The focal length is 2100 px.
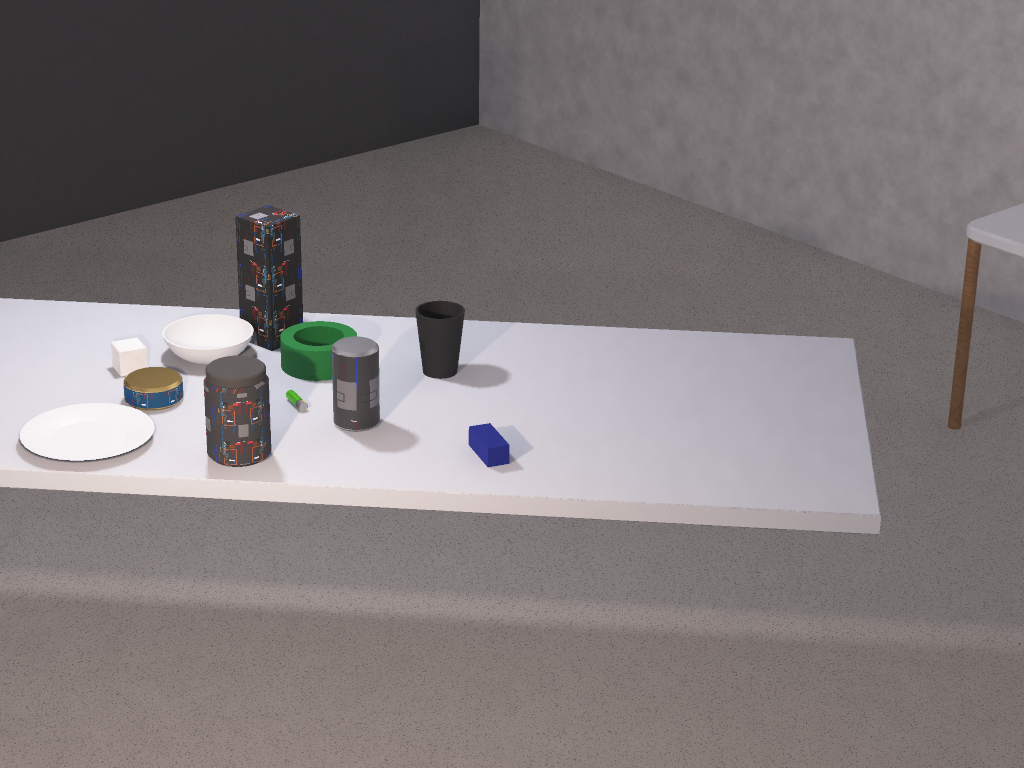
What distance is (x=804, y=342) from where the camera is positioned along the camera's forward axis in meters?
3.292

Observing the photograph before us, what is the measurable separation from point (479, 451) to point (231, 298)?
233.8 cm

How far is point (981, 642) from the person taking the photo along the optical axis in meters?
3.717

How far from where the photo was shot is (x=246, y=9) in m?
5.737

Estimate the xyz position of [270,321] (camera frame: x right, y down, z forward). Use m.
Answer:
(-0.369, -0.095, 3.211)

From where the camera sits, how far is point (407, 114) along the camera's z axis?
6.241m

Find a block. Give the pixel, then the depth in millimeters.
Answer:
(489,445), 2877 millimeters

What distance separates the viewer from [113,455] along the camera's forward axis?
2.866 metres

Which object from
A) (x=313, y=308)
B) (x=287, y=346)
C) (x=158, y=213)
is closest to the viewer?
(x=287, y=346)

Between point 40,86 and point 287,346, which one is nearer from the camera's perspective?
point 287,346

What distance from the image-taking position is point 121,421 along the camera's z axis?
117.31 inches

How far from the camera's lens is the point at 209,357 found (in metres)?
3.144

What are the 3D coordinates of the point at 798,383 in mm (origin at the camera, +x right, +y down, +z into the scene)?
(429, -1, 3150)

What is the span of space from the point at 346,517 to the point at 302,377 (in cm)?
101.1

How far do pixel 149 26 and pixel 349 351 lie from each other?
2.864 metres

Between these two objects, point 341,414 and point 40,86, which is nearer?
point 341,414

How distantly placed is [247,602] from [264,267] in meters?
0.855

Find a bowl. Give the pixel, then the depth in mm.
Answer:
(207,337), 3248 mm

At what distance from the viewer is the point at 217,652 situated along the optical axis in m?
3.651
